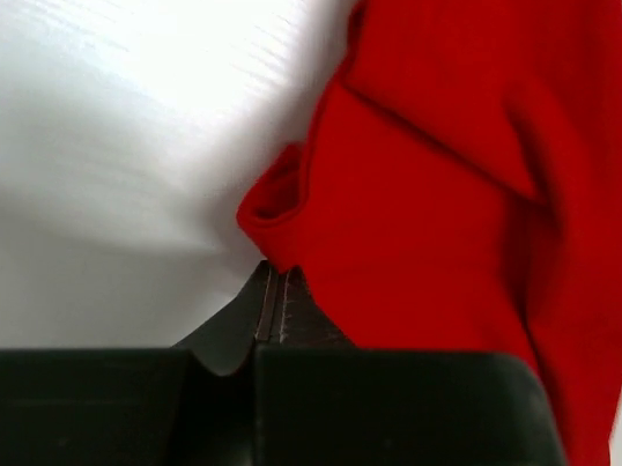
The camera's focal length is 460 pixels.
### depth from camera for pixel (527, 147)
Report lengths in cm.
Its depth is about 20 cm.

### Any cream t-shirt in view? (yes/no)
No

### What's the camera depth reading for the red t-shirt at (457, 172), in cm?
Roughly 20 cm from the viewpoint.

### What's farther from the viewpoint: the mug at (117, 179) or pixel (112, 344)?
No mug in view, so I can't say.

